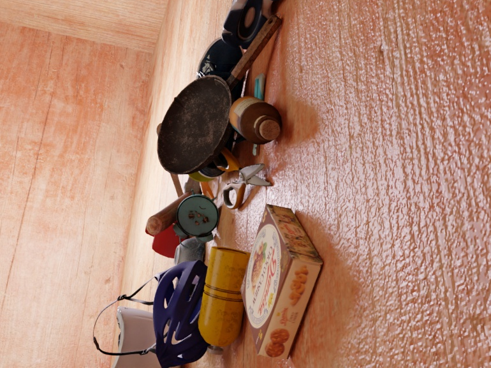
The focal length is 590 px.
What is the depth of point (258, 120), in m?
0.905
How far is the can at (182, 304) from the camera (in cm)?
118.8
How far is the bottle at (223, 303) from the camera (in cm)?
94.2
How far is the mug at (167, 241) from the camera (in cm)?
151.3
